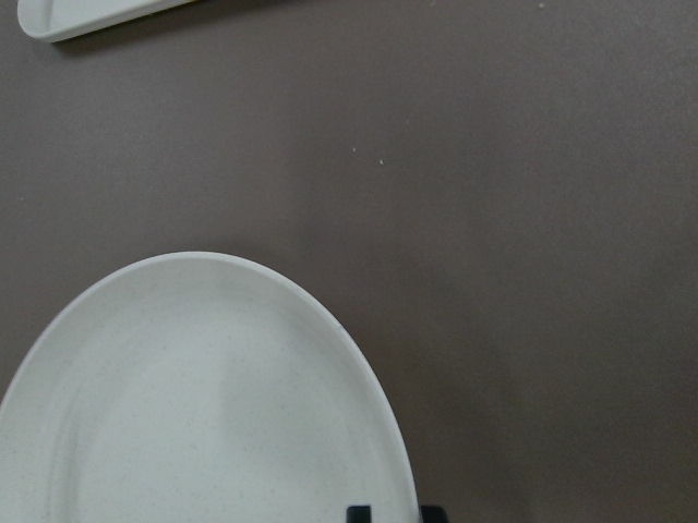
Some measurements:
[request] Depth-wise, point (662, 364) or point (338, 377): which comes first?
[reply] point (662, 364)
[request] Give the 3D distance separating point (641, 95) and the plate at (218, 415).
[reply] 20.7cm
[request] distance camera the plate at (218, 415)
[reply] 21.5cm
